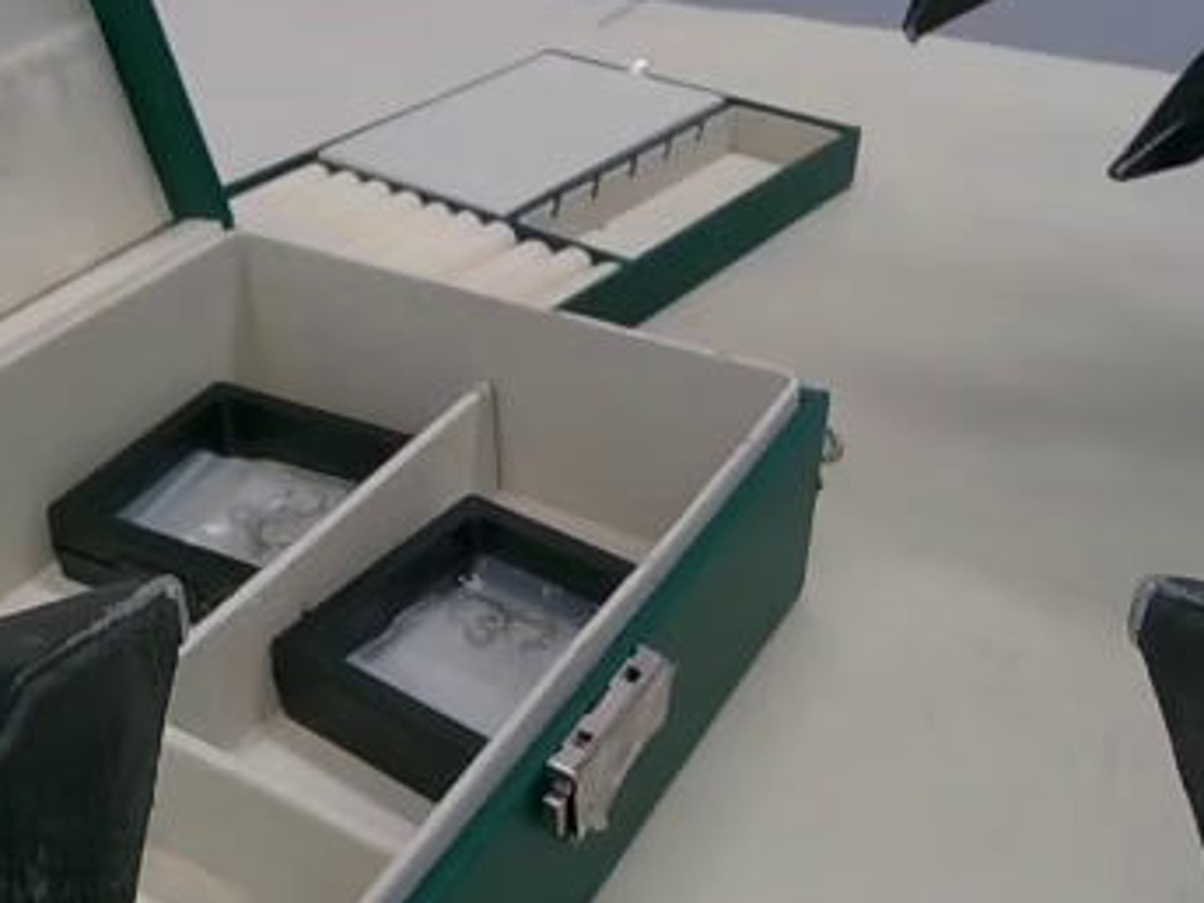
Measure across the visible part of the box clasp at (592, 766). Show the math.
Actual span ≈ 3.3 cm
Opposite edges: (558, 832), (653, 653)
Span in the image = √((653 - 558)² + (832 - 653)²) = 203 px
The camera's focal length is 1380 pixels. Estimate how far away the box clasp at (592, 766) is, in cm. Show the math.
Distance from the camera = focal length · actual span / span in the image = 1380 · 3.3 / 203 = 22.4 cm
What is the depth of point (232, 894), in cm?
24.9
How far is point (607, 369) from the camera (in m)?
0.319
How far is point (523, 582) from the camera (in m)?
0.314
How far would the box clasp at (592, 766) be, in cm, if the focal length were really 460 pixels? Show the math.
Distance from the camera = focal length · actual span / span in the image = 460 · 3.3 / 203 = 7.5 cm
